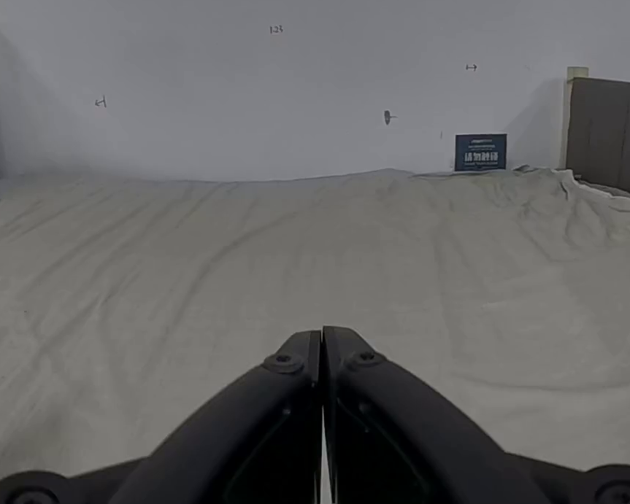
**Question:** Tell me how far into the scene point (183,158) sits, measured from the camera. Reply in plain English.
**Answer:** 1316 mm from the camera.

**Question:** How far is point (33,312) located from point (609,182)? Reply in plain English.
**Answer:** The distance is about 1256 mm.

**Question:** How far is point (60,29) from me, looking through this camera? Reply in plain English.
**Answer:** Its depth is about 1153 mm.

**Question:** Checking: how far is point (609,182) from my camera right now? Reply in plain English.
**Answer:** That's 875 mm.

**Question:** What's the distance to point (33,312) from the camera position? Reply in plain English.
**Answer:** Roughly 570 mm from the viewpoint.

